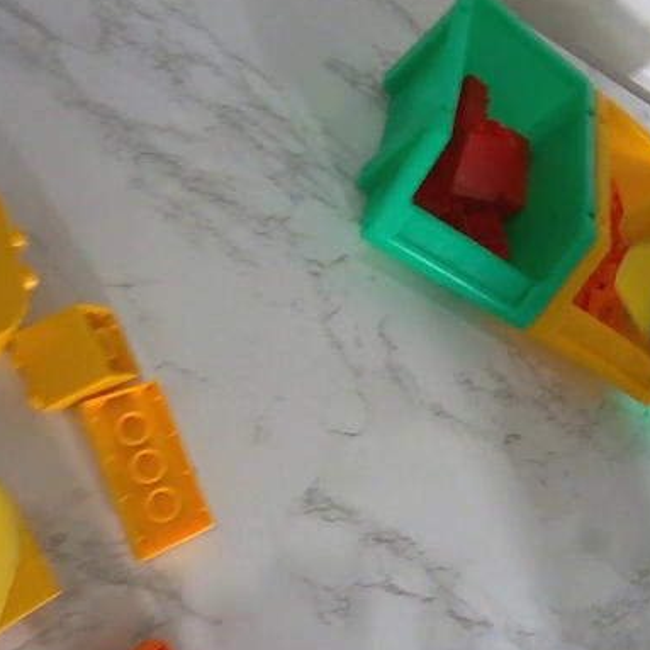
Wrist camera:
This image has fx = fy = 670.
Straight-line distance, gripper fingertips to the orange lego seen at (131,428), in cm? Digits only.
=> 18.9
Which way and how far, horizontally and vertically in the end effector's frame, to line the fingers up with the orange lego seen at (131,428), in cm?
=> left by 8.7 and down by 9.7
